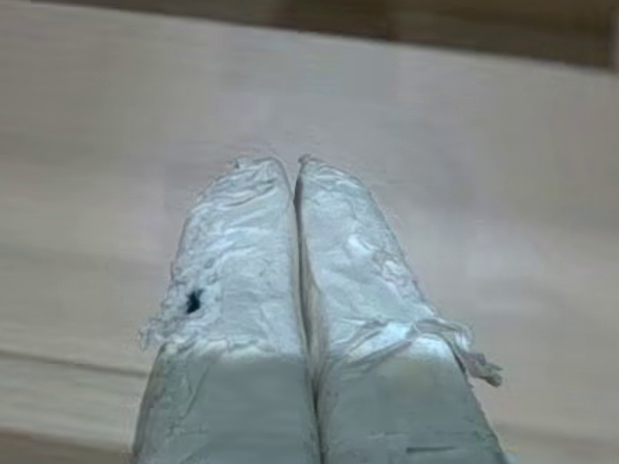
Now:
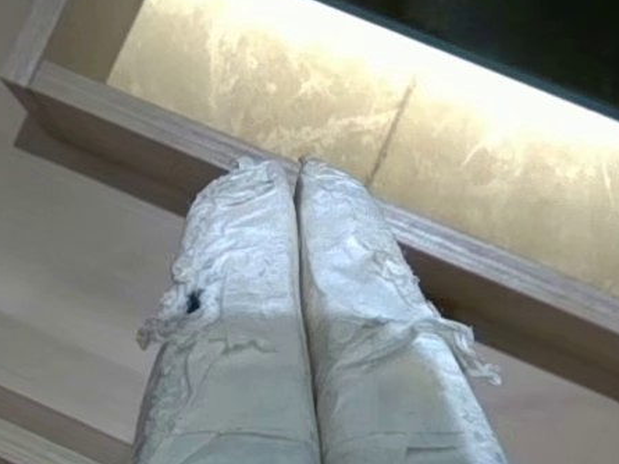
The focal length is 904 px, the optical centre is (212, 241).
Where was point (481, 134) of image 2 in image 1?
out of view
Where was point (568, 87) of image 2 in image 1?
out of view
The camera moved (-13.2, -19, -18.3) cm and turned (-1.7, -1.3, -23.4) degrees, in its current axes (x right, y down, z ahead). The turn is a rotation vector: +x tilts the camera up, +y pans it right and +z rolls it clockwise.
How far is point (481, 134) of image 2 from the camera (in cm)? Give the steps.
Same point in image 1: out of view, so can't triangulate
Depth ≈ 53.4 cm
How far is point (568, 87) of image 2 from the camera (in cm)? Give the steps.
Same point in image 1: out of view, so can't triangulate
Depth ≈ 53.6 cm
